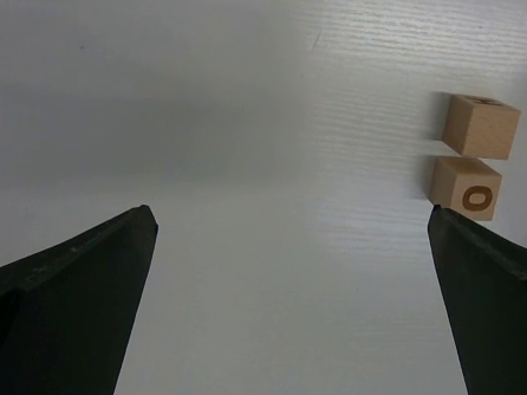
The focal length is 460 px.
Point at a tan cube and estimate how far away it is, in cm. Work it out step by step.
Pixel: (480, 123)
Endpoints: (447, 121), (514, 134)
Apparent size = √((514 - 447)² + (134 - 121)²) = 68 px
Physical size ≈ 3.8 cm
Depth = focal length · physical size / apparent size = 460 · 3.8 / 68 = 25.7 cm
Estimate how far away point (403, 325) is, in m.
0.331
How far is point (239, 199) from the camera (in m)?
0.284
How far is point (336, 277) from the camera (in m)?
0.311
